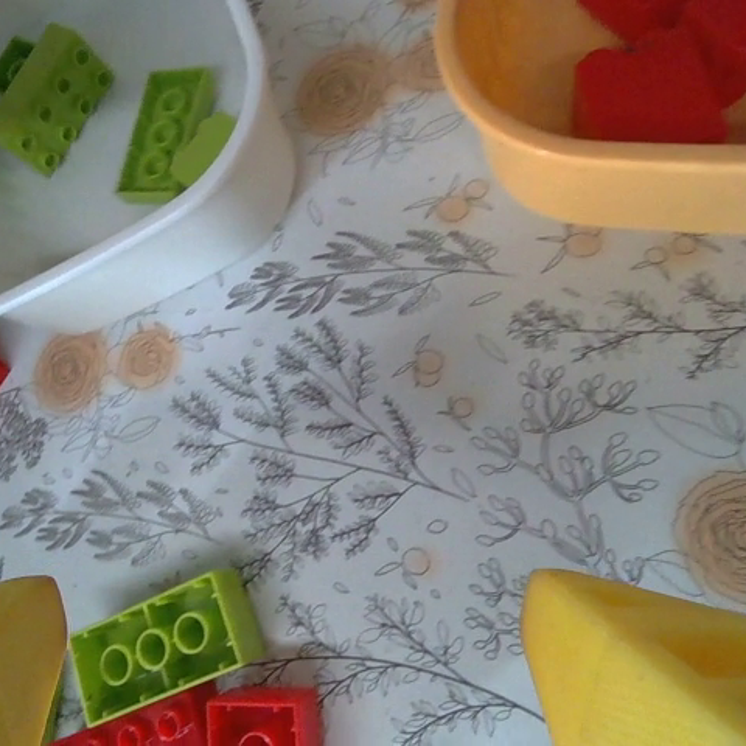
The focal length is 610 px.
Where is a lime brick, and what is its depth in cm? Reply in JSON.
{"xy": [165, 641], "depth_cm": 20.7}
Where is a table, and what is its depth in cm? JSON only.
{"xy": [406, 404], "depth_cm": 21.8}
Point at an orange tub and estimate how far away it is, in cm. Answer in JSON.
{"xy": [592, 163], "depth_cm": 15.0}
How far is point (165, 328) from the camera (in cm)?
26.4
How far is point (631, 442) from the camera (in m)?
0.190
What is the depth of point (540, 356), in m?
0.206
